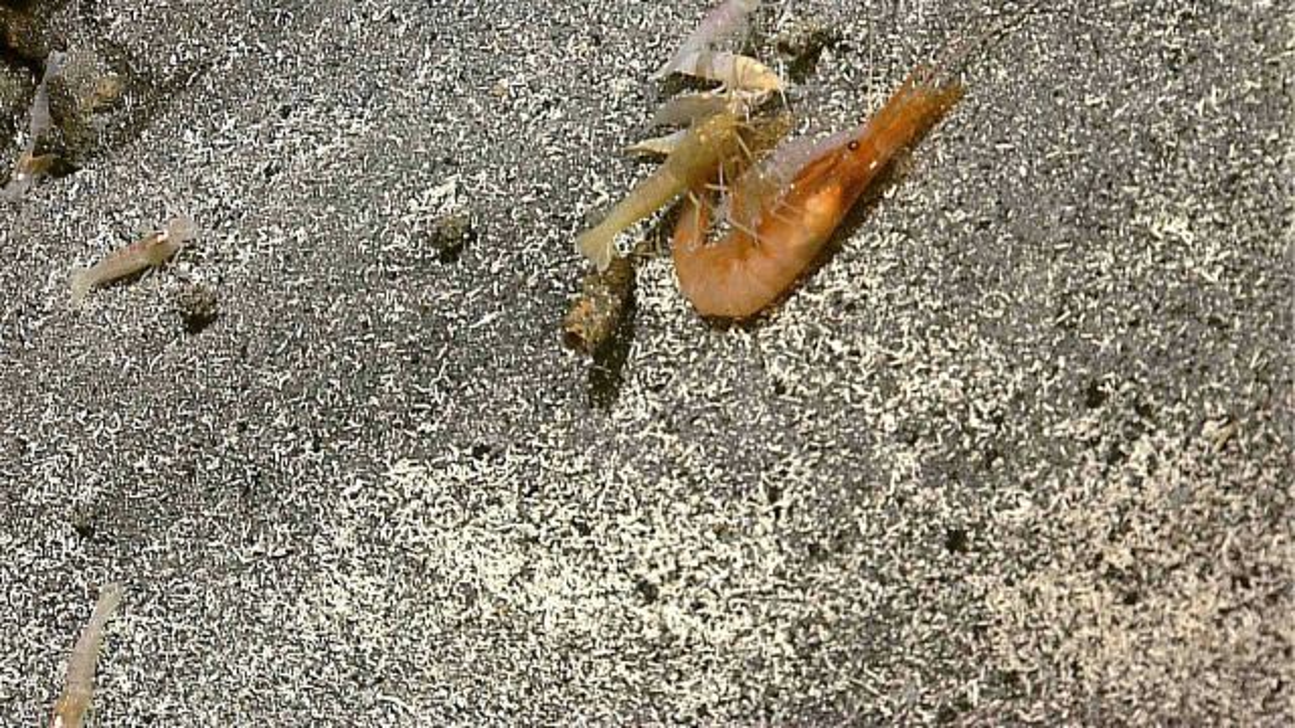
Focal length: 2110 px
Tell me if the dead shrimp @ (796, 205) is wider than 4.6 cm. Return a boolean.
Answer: False
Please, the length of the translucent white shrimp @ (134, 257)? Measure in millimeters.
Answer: close to 32 mm
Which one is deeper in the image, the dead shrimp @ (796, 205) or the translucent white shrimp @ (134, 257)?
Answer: That would be the translucent white shrimp.
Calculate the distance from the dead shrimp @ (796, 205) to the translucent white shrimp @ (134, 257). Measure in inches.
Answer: ~6 in
